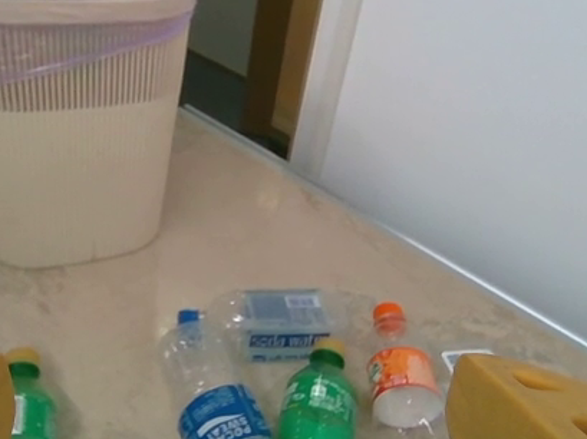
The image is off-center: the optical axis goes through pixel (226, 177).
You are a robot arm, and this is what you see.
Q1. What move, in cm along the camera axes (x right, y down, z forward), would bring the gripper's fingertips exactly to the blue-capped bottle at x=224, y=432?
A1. [-0.2, 15.3, 31.9]

